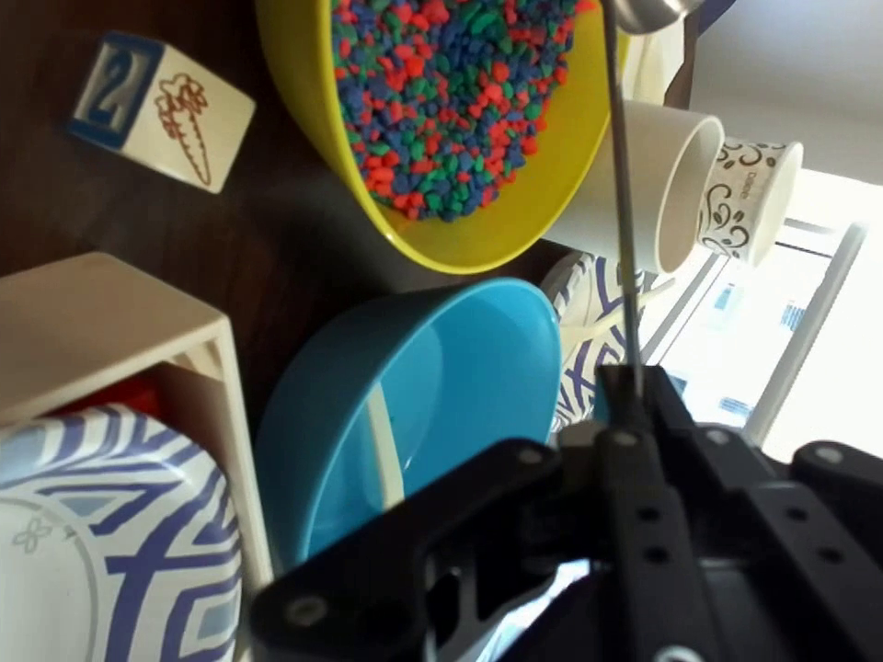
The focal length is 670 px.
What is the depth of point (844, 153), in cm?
143.7
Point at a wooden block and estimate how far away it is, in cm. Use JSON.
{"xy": [159, 111], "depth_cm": 17.3}
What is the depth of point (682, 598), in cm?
7.8
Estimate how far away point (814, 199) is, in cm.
150.6
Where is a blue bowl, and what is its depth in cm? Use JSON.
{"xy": [453, 346], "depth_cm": 35.4}
